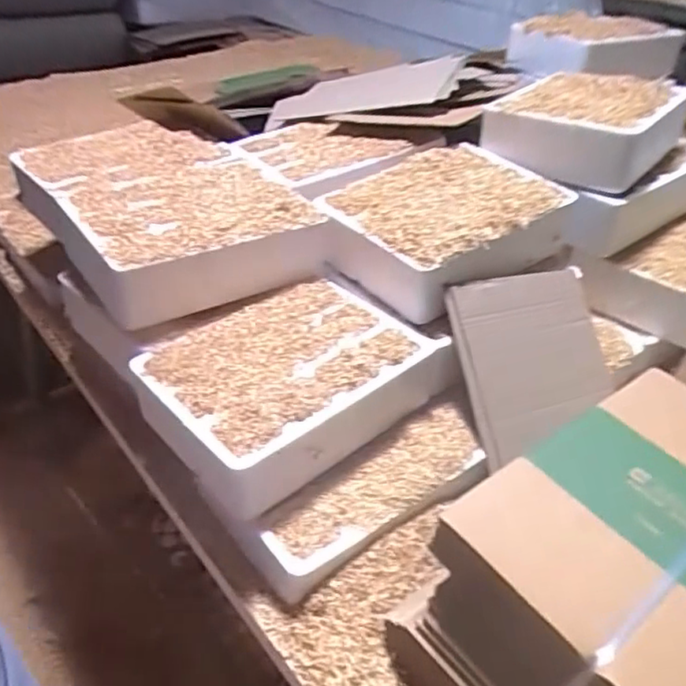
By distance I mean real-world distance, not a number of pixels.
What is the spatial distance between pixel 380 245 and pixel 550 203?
210 millimetres

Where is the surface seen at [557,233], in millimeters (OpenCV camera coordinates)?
(249, -128, 743)

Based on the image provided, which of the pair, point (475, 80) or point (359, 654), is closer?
point (359, 654)

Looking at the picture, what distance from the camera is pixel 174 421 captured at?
556 millimetres

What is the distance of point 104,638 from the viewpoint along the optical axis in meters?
1.284

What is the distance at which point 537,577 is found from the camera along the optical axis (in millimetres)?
380

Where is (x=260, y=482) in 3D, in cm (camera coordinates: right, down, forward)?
(-6.8, 11.5, 51.8)

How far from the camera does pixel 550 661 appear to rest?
40.8cm

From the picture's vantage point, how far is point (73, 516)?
153.4 centimetres

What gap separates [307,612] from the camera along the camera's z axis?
516 millimetres

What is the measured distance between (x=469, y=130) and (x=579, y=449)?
19.83 inches

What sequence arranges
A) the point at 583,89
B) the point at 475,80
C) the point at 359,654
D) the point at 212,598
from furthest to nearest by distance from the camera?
the point at 212,598, the point at 475,80, the point at 583,89, the point at 359,654

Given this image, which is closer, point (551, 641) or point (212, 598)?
point (551, 641)

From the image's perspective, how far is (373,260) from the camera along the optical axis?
68.5cm

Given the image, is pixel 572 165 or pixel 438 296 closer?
pixel 438 296

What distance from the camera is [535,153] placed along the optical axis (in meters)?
0.769

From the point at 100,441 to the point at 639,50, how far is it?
1.464 metres

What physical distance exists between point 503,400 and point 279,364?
0.237 m

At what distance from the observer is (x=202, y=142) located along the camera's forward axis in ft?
2.807

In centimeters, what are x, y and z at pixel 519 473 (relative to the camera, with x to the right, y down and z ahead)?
(12.4, 9.2, 44.5)

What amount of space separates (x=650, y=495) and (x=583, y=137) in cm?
44.2

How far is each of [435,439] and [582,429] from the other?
15.9cm

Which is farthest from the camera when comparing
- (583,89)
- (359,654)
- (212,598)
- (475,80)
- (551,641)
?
(212,598)
